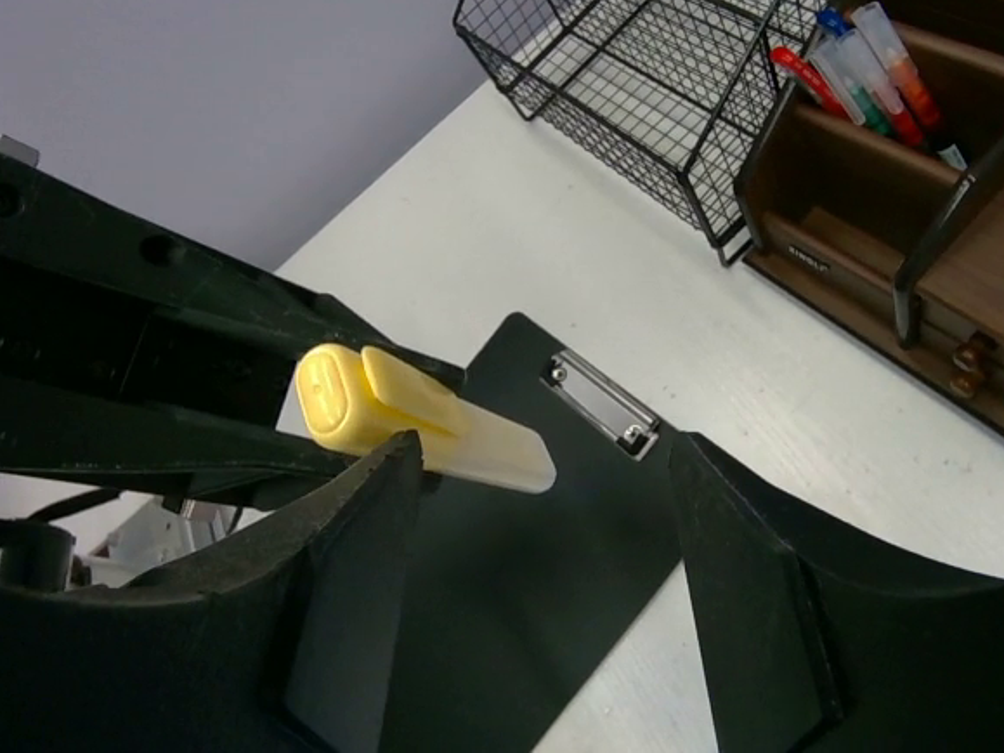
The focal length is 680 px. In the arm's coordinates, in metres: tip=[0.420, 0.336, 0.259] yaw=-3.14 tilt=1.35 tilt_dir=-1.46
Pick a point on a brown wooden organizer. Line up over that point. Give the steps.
Brown wooden organizer: pixel (963, 275)
Going straight down, the gripper lands at: (762, 597)
Offset right in the picture ≈ 0.121 m
Offset up in the picture ≈ 0.116 m
Picture right, in the arm's axes = (cos(yaw), sin(yaw)) = (cos(-3.14), sin(-3.14)) = (-1.000, -0.002)
Picture up, in the arm's axes = (-sin(yaw), cos(yaw)) = (0.002, -1.000)
Move = offset right × picture right + offset up × picture up = 0.121 × (-1.000, -0.002) + 0.116 × (0.002, -1.000) = (-0.121, -0.116) m
New position = tip + move = (0.420, 0.336) + (-0.121, -0.116) = (0.299, 0.220) m
Distance to move = √((-0.121)² + (-0.116)²) = 0.168 m
Lined up before moving (within 0.02 m)? 0.168 ≥ 0.02, so no
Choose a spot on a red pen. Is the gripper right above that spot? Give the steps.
Red pen: pixel (784, 58)
Going straight down, the gripper lands at: (762, 597)
Offset right in the picture ≈ 0.069 m
Offset up in the picture ≈ 0.224 m
Picture right, in the arm's axes = (cos(yaw), sin(yaw)) = (cos(-3.14), sin(-3.14)) = (-1.000, -0.002)
Picture up, in the arm's axes = (-sin(yaw), cos(yaw)) = (0.002, -1.000)
Move = offset right × picture right + offset up × picture up = 0.069 × (-1.000, -0.002) + 0.224 × (0.002, -1.000) = (-0.069, -0.224) m
New position = tip + move = (0.420, 0.336) + (-0.069, -0.224) = (0.351, 0.112) m
Distance to move = √((-0.069)² + (-0.224)²) = 0.234 m
Lined up (within 0.02 m)? 0.234 ≥ 0.02, so no
